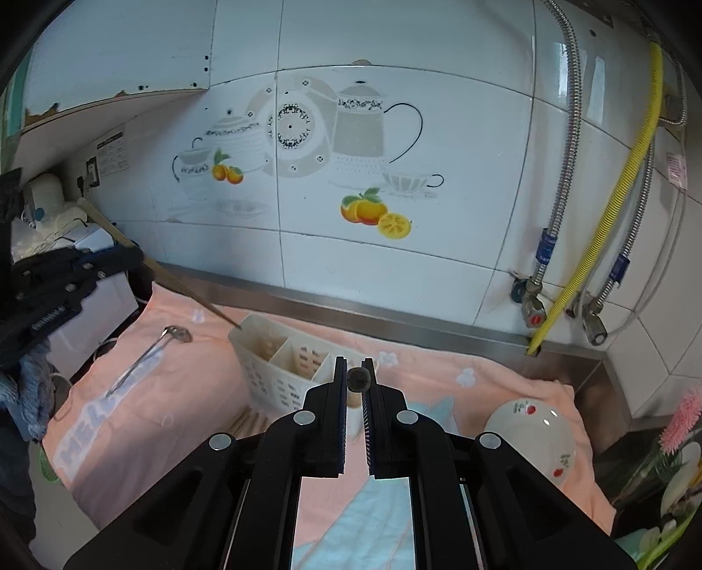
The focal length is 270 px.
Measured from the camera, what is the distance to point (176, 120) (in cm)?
31.7

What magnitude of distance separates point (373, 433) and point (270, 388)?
0.305 meters

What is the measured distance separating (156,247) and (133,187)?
0.520 feet

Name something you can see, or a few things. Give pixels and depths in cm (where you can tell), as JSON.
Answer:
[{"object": "pink towel", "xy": [176, 395], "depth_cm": 38.4}, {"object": "white holder", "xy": [281, 368]}]

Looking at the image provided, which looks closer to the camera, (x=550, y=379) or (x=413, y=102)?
(x=413, y=102)

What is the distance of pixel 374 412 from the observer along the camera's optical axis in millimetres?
81

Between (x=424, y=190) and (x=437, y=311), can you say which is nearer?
(x=424, y=190)

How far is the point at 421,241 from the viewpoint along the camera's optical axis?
1.165 feet

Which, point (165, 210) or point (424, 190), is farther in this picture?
point (165, 210)

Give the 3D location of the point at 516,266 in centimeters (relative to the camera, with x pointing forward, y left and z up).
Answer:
(33.2, -23.7, 4.5)

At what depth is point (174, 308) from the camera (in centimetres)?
53.8

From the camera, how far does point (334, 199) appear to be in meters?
0.352

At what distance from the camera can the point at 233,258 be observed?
18.28 inches

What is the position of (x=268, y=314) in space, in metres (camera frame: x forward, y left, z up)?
(0.476, 0.148, -0.029)

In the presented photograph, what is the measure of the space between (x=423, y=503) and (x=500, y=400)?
1.489ft

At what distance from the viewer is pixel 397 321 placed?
1.370 feet

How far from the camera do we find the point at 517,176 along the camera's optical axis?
26.4cm

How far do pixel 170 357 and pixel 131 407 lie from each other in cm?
13.9
